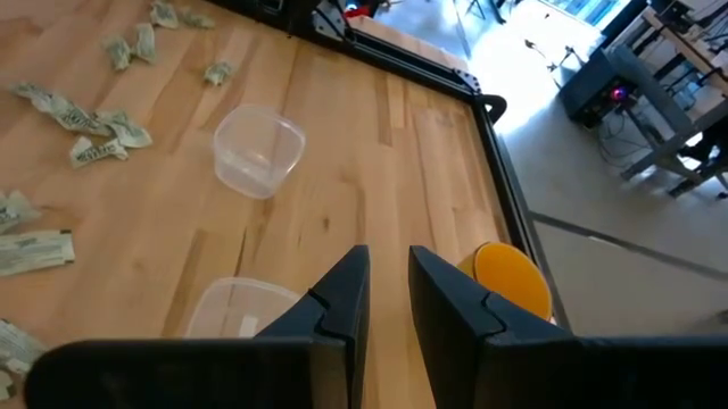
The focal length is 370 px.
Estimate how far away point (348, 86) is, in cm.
59.4
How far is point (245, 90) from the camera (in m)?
0.49
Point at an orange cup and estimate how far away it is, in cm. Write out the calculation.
Location: (496, 266)
Endpoints: (473, 252), (551, 295)
Apparent size = sqrt((551 - 473)**2 + (295 - 252)**2) = 89 px
Real size ~ 8.5 cm
Distance from the camera = focal length * real size / apparent size = 370 * 8.5 / 89 = 35.3 cm
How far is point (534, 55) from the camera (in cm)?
384.5
